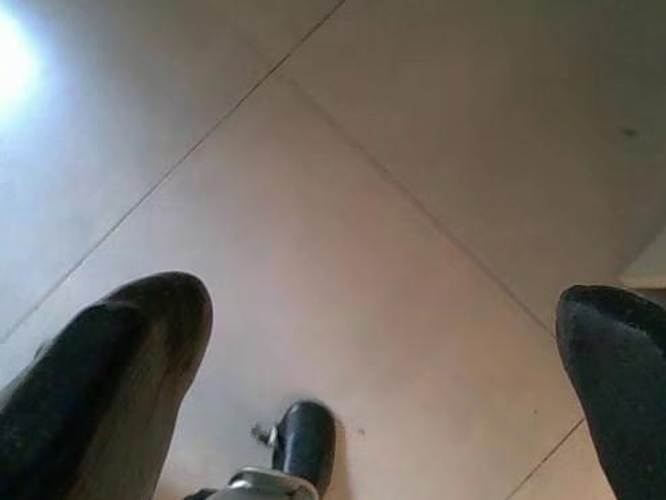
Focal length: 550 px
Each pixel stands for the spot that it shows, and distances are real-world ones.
The distance separating the spot at 269,449 and the spot at 26,187 is roughly 464 mm.
The distance separating the spot at 367,346 and the spot at 473,464 is roughly 189 mm.
The distance separating the spot at 309,323 and the spot at 596,430 is roughly 591 mm.
Seen from the camera, the spot at 26,187 lies at a depth of 730 mm.
